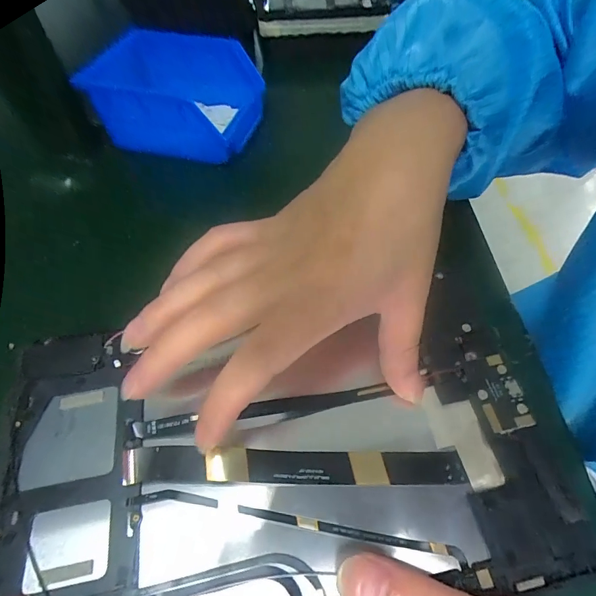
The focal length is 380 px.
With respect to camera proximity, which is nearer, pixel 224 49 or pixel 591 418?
pixel 591 418

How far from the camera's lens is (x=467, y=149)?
186 mm

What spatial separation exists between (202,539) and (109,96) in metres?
0.347

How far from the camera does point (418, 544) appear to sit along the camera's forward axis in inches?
6.17

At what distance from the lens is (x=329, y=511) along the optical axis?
0.164m

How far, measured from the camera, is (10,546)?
0.156m

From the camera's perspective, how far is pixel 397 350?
0.181 meters

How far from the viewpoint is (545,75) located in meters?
0.212

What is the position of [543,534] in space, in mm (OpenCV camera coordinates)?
(100, 96, 155)

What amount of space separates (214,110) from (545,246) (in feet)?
3.949

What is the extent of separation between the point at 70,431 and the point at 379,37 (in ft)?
0.808

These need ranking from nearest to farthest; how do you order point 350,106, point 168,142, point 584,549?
point 584,549 < point 350,106 < point 168,142

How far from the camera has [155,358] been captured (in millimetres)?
158

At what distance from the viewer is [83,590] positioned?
148 mm

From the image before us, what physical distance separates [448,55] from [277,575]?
244 mm

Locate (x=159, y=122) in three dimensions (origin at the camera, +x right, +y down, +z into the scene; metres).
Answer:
(-0.123, -0.155, 0.338)

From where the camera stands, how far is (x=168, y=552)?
156mm

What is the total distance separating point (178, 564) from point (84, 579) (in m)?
0.036

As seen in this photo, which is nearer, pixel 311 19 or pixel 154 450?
pixel 154 450

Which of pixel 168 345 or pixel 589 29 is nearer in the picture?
pixel 168 345

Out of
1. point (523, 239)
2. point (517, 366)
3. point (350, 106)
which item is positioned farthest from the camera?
point (523, 239)

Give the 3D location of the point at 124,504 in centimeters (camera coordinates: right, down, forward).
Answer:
(-7.5, 8.9, 16.5)

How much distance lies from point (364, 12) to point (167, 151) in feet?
0.949
